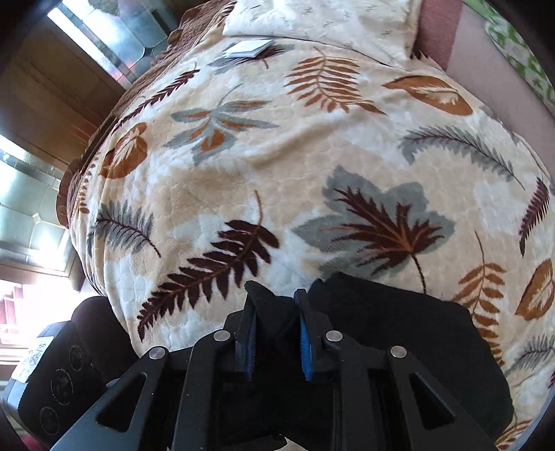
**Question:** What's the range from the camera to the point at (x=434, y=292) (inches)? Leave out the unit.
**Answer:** 6.5

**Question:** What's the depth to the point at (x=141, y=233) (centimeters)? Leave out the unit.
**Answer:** 23.2

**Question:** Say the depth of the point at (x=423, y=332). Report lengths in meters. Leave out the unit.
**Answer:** 0.140

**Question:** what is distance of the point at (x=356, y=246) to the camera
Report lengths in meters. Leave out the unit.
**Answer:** 0.191

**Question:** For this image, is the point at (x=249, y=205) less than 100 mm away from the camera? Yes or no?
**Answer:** no

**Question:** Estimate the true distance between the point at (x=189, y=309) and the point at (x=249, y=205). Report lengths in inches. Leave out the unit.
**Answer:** 5.0

